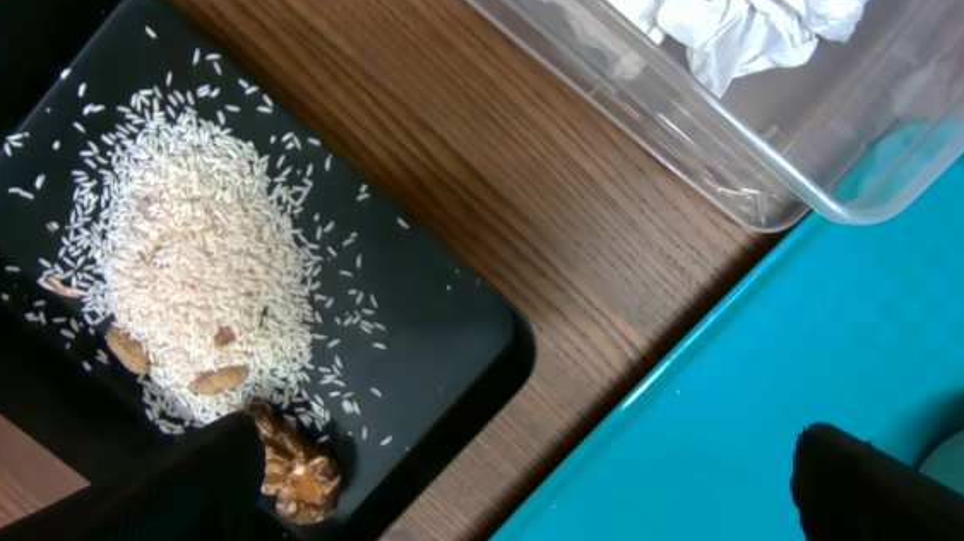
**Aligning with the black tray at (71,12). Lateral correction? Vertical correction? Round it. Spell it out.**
Left: eight inches and up: two inches

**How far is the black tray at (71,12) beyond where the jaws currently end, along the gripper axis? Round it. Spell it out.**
Eight inches

